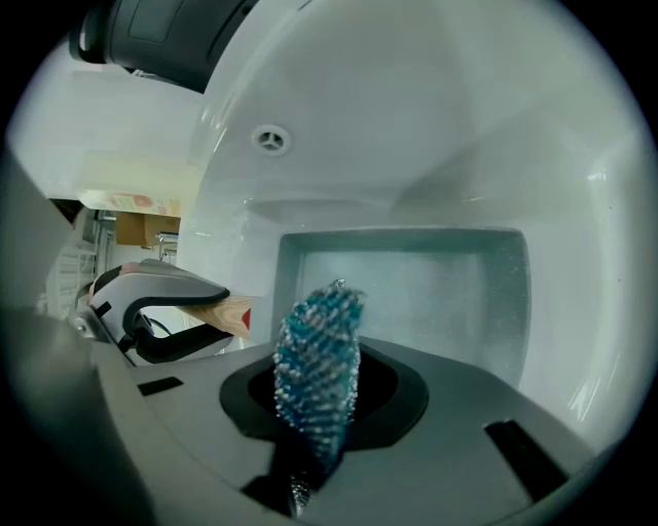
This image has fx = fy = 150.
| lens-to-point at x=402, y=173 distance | 10 centimetres |
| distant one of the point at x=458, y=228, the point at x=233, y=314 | the point at x=233, y=314 |
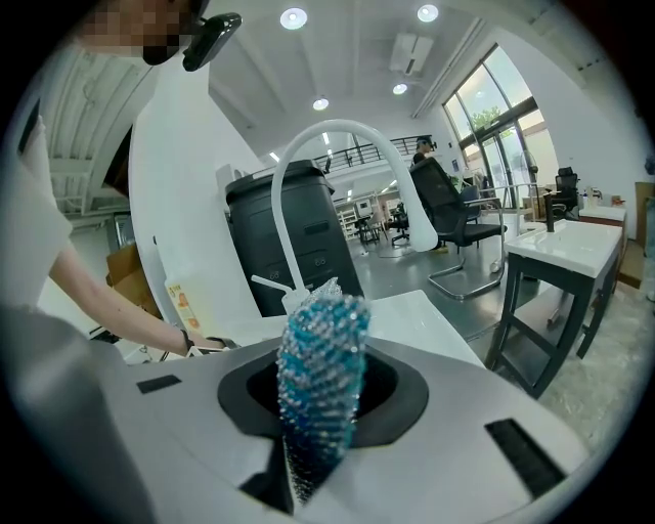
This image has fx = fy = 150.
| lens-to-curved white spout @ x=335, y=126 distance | 15 centimetres |
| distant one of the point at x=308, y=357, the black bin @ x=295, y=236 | the black bin @ x=295, y=236 |
